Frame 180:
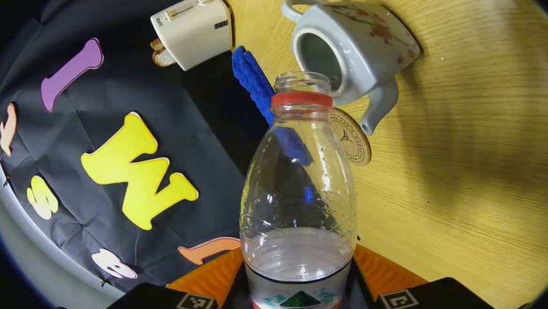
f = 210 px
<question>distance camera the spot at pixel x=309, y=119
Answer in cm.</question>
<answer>8.3cm.</answer>
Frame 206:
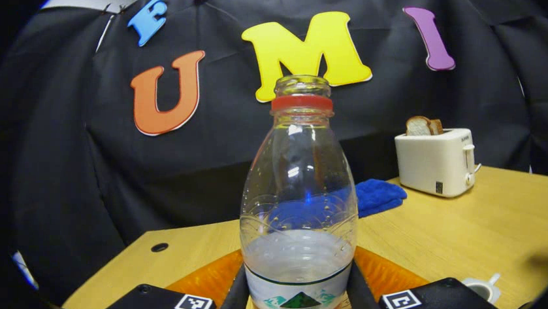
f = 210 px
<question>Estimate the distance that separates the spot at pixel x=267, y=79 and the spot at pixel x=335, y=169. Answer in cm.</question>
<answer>49.8cm.</answer>
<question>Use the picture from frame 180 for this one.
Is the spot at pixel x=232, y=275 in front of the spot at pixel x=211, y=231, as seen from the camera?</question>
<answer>Yes.</answer>
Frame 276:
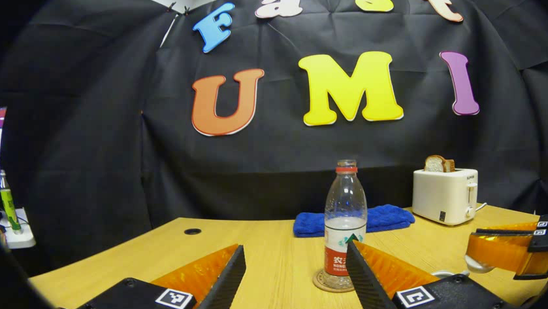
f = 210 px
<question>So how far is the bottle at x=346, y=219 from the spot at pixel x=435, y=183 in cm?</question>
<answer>37.0cm.</answer>
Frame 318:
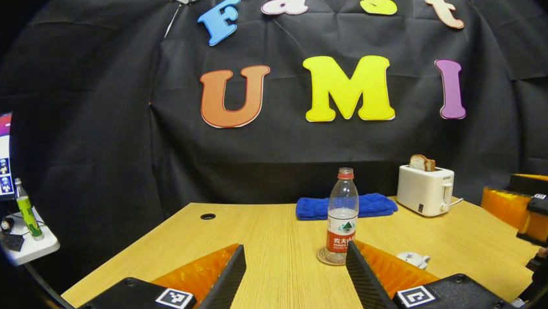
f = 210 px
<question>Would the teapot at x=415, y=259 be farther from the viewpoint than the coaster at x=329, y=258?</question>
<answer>No.</answer>
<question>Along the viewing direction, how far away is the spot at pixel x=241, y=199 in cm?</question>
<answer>78.1cm.</answer>
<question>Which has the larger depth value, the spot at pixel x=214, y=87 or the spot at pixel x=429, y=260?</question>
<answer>The spot at pixel x=214, y=87.</answer>
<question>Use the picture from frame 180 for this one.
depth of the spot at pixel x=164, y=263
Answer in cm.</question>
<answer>62.3cm.</answer>
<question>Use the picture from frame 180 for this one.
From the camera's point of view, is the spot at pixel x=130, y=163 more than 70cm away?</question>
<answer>No.</answer>
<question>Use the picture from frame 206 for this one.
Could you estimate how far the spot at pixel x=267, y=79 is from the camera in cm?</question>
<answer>52.5cm.</answer>
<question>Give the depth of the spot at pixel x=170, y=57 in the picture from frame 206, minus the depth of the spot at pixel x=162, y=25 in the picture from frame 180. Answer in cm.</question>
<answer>28.6cm.</answer>
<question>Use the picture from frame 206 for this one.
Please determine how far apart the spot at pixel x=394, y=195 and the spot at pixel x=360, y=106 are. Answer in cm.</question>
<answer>27.6cm.</answer>
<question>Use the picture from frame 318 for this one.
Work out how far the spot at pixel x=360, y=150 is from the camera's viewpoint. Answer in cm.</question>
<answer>68.0cm.</answer>
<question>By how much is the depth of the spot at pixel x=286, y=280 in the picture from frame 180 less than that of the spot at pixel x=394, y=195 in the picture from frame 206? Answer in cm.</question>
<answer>32.8cm.</answer>
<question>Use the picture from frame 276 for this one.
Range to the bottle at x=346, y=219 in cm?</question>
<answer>23.7cm.</answer>
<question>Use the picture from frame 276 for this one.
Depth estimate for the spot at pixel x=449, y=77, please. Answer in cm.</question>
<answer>50.2cm.</answer>
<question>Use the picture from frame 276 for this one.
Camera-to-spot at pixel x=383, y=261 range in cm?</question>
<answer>10.0cm.</answer>
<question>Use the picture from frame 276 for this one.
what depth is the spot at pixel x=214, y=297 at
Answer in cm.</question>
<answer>7.7cm.</answer>
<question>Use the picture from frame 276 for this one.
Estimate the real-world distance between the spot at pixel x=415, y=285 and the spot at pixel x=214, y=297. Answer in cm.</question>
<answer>10.1cm.</answer>
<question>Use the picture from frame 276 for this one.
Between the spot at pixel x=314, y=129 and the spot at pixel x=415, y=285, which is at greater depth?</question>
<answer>The spot at pixel x=314, y=129.</answer>
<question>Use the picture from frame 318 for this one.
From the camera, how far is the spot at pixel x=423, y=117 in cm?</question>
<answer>62.2cm.</answer>
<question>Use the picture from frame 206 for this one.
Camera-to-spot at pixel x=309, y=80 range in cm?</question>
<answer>8.8cm.</answer>
